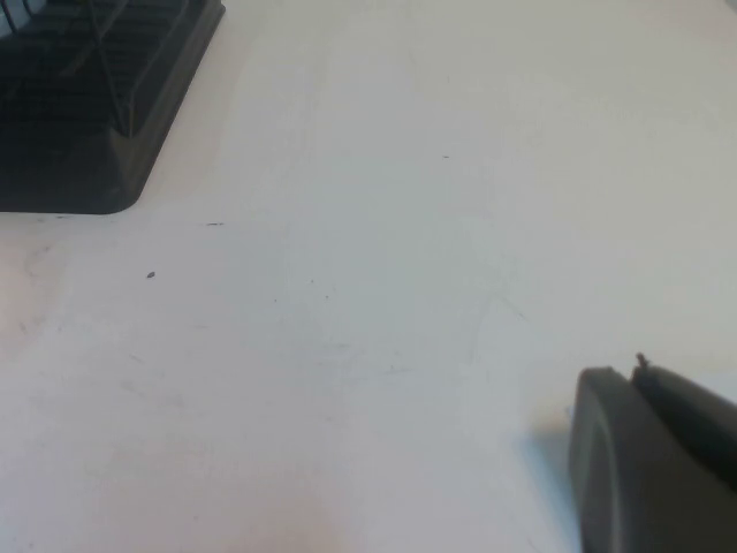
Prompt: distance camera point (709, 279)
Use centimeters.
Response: 33.4 centimeters

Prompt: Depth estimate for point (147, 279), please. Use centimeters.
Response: 33.2 centimeters

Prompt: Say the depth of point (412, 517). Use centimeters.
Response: 24.0 centimeters

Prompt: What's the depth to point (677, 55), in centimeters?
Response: 52.8 centimeters

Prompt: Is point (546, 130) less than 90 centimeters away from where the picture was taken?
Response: yes

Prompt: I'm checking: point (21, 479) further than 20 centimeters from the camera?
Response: yes

